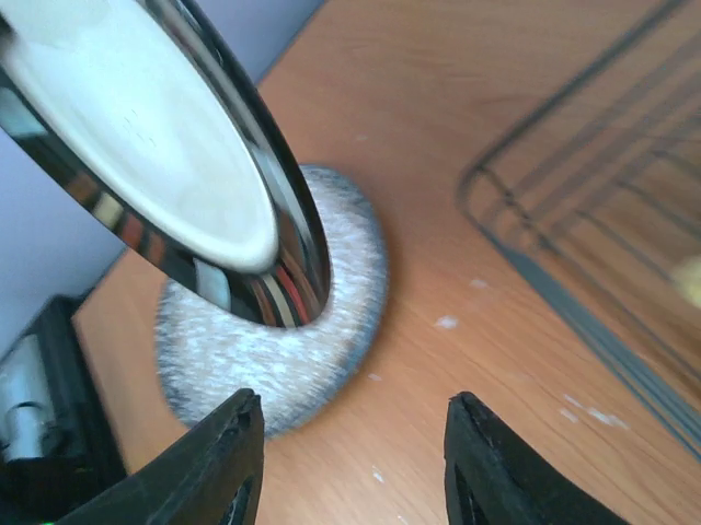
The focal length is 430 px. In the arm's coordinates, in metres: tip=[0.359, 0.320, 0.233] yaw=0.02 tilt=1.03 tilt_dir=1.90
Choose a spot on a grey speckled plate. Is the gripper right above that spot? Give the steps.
Grey speckled plate: pixel (215, 354)
Where the gripper would land: (517, 453)
Gap right in the image ~ -0.266 m
Gap up in the image ~ 0.094 m
Image right, in the arm's axes = (cos(yaw), sin(yaw)) = (cos(0.02), sin(0.02)) = (1.000, 0.020)
Image up, in the arm's axes = (-sin(yaw), cos(yaw)) = (-0.020, 1.000)
Move = gap right * image right + gap up * image up = -0.266 * (1.000, 0.020) + 0.094 * (-0.020, 1.000) = (-0.268, 0.089) m
Goal = tip + move = (0.359, 0.320) + (-0.268, 0.089) = (0.091, 0.409) m
Distance to move = sqrt((-0.268)**2 + 0.089**2) = 0.282 m
Lined up (within 0.02 m)? 0.282 >= 0.02, so no
